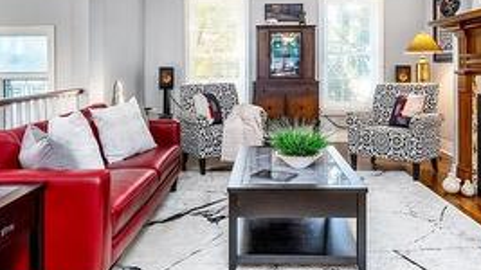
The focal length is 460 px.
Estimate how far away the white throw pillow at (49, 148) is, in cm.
255.5
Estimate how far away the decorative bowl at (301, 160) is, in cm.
302.1
